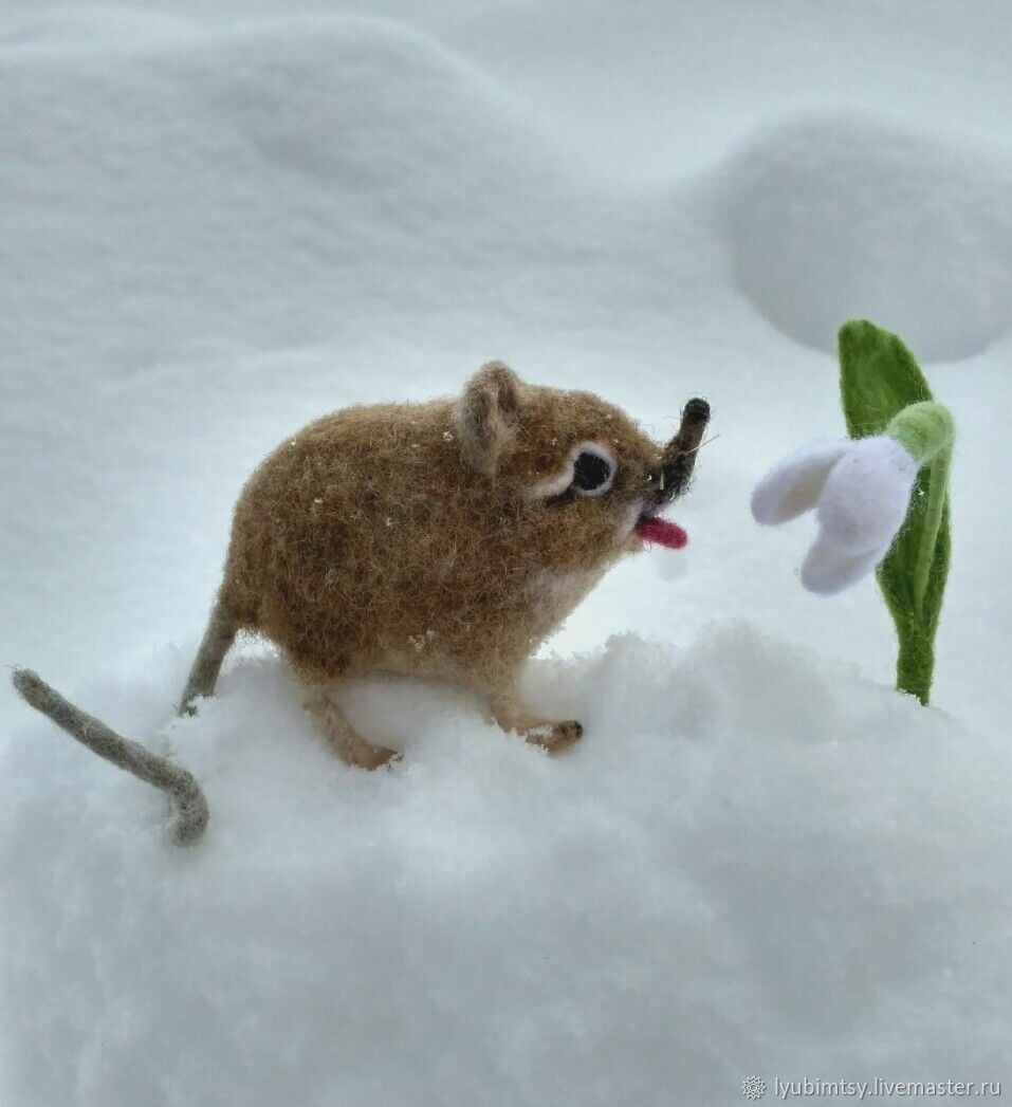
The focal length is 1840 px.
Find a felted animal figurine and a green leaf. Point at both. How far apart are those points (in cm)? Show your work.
Felted animal figurine: at (424, 556), depth ≈ 29.4 cm
Green leaf: at (928, 501), depth ≈ 30.6 cm
Gap across the image ≈ 8.4 cm
Depth gap = 30.6 − 29.4 = 1.2 cm
Distance = √(gap across the image² + depth gap²) = √(8.4² + 1.2²) = 8.5 cm
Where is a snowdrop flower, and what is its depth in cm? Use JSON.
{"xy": [841, 504], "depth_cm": 26.8}
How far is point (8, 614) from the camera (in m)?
0.43
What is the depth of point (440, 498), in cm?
29.4
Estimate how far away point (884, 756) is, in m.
0.29
